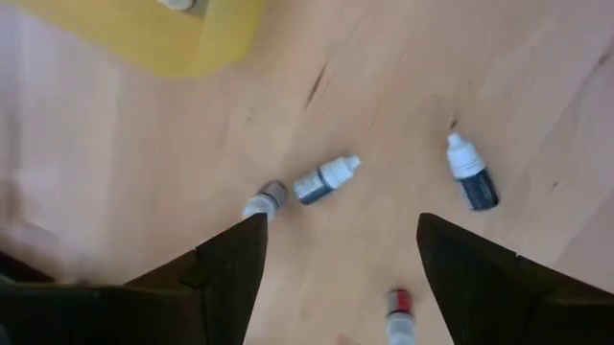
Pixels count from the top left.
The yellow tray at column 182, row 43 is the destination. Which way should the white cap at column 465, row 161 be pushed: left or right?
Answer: Left
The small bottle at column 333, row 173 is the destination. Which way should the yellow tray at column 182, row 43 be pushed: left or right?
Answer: Right
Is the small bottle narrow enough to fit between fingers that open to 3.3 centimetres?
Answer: Yes
